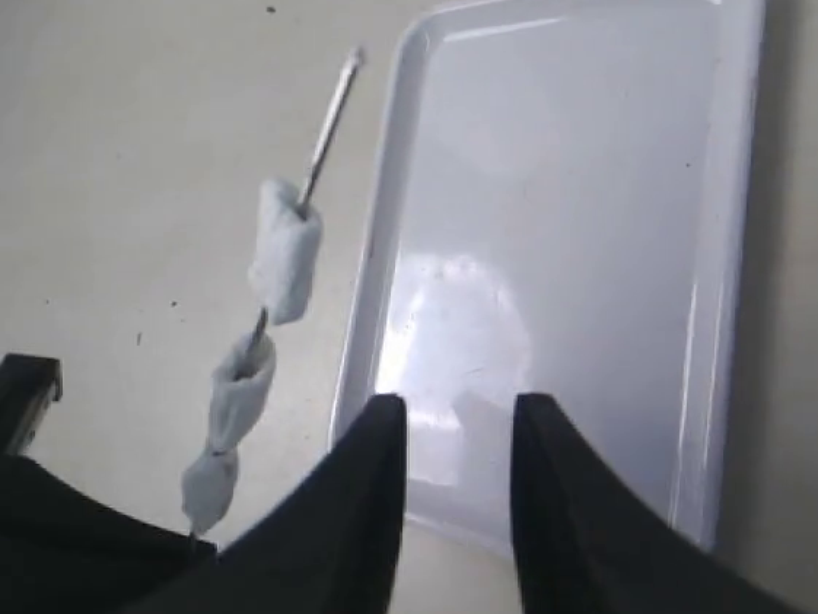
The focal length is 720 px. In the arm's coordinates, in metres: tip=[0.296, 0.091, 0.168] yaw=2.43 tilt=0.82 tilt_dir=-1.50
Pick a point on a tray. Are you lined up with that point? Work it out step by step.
Tray: at (559, 210)
Where the gripper would land if lowered straight down: (753, 419)
Error right in the picture ≈ -0.080 m
Error up in the picture ≈ 0.091 m
Picture right, in the arm's axes = (cos(yaw), sin(yaw)) = (cos(2.43), sin(2.43)) = (-0.757, 0.653)
Picture up, in the arm's axes = (-sin(yaw), cos(yaw)) = (-0.653, -0.757)
Move = error right × picture right + error up × picture up = -0.080 × (-0.757, 0.653) + 0.091 × (-0.653, -0.757) = (0.001, -0.121) m
Goal = tip + move = (0.296, 0.091) + (0.001, -0.121) = (0.297, -0.030) m
Distance to move = √(0.001² + (-0.121)²) = 0.121 m
Lined up (within 0.02 m)? 0.121 ≥ 0.02, so no
